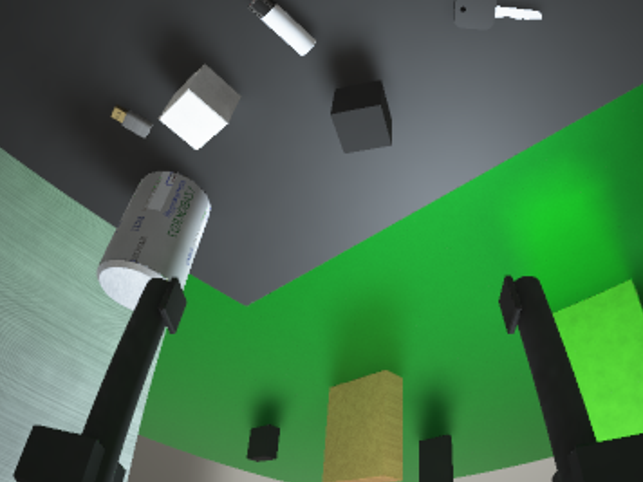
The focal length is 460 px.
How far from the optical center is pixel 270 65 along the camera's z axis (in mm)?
309

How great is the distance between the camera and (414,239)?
153.9cm

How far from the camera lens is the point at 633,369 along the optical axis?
139.4cm

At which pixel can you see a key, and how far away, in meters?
(484, 9), 0.252 meters

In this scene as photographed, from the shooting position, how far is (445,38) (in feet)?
0.907

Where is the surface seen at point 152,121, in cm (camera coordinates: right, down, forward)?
(-14.3, -9.8, 35.6)

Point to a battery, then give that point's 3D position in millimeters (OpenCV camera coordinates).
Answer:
[282, 24], at (-27, -138, 270)

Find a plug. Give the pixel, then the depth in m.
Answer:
(132,121), 0.348 m

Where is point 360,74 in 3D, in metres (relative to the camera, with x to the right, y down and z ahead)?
(0.026, -0.117, 0.307)

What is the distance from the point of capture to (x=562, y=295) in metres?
1.707

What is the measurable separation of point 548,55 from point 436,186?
0.486ft

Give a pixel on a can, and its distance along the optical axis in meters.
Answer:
[154,235], 0.346 meters

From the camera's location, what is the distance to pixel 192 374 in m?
2.688

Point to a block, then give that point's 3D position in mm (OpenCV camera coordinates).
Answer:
[362, 116], at (26, -83, 294)

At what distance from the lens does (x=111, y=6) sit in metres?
0.278

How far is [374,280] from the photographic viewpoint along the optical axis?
174.3 centimetres
